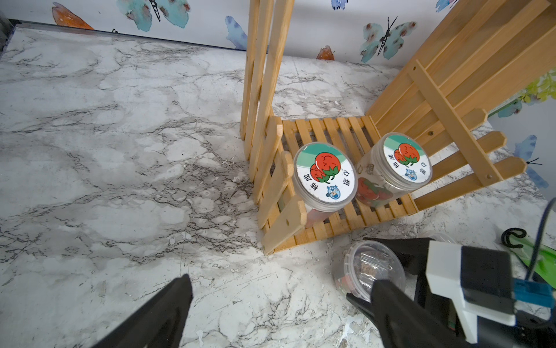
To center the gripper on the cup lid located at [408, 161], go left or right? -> right
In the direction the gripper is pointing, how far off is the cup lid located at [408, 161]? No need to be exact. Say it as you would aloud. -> nineteen centimetres
